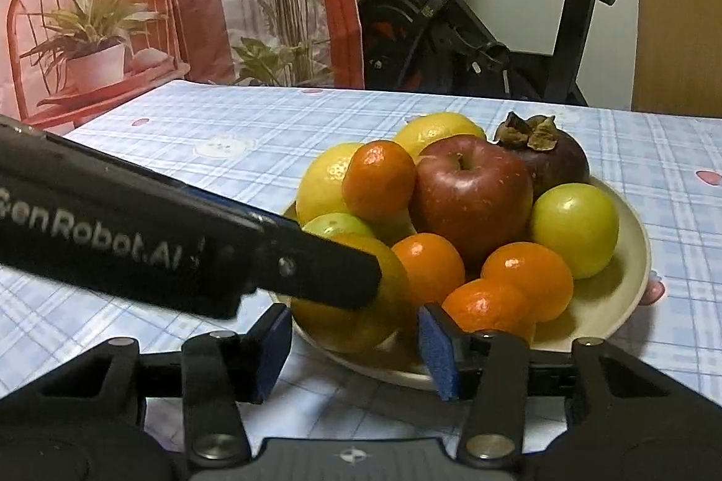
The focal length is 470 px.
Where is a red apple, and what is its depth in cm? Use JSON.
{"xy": [472, 197], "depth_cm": 19.8}
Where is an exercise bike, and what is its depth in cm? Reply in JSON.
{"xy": [423, 37], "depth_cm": 120.9}
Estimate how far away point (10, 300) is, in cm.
25.6
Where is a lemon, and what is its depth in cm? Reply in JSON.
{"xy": [434, 124], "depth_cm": 27.0}
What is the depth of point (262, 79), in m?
1.169
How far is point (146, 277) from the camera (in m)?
0.069
